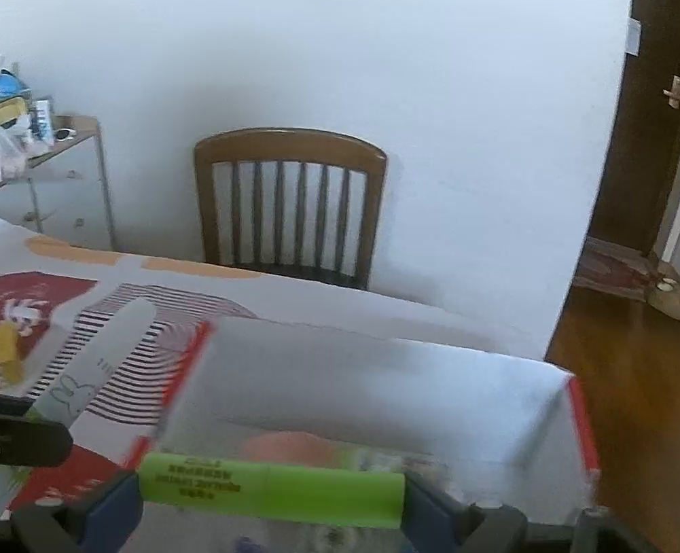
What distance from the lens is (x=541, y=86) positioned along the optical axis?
3.370 feet

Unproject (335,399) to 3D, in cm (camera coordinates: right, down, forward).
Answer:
(-0.3, 9.3, 38.1)

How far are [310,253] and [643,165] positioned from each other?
2.21m

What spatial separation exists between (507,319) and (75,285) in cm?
110.4

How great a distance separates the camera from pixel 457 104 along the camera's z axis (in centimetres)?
108.4

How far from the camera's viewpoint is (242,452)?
0.38 m

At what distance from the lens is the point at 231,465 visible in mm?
125

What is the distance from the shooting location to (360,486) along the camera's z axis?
122 mm

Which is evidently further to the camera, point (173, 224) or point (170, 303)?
point (173, 224)

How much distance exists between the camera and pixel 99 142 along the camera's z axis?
48.26 inches

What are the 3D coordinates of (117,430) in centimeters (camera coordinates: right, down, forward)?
(-18.7, 12.7, 38.3)

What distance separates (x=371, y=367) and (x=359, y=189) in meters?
0.88

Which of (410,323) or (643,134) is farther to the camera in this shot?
(643,134)

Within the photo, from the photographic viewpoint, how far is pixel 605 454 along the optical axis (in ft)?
4.60

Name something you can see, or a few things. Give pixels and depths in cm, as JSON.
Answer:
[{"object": "wooden chair", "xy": [289, 204], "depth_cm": 125.2}, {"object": "box", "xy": [578, 435], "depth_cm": 29.5}, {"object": "green tube", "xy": [272, 487], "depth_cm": 12.1}]

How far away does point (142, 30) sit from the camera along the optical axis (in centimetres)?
108.2

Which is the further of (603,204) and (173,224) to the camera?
(603,204)

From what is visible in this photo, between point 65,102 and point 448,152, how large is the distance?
1.01 m
